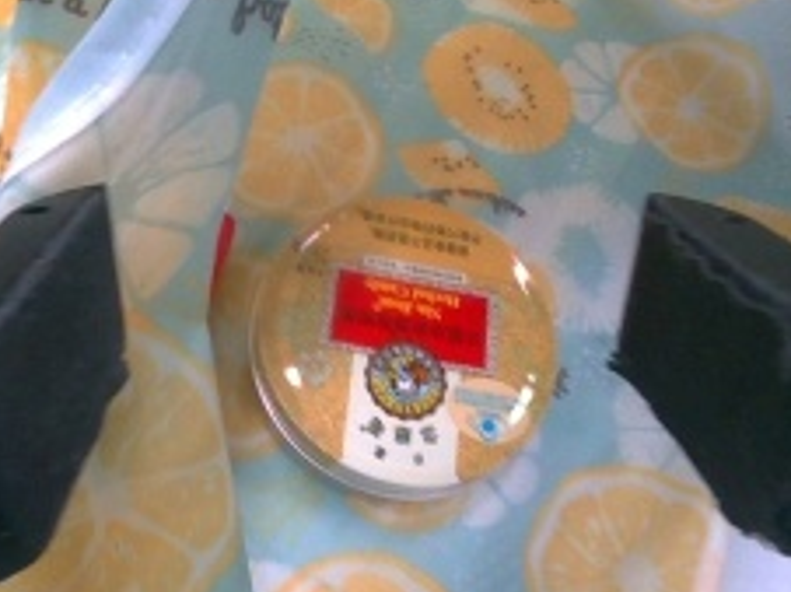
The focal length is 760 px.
Operator: What does the tin at (404, 352) measure across? In cm, please.
Robot: 6.9 centimeters
Operator: Camera distance of the tin at (404, 352)? In cm, please.
Robot: 16.9 centimeters
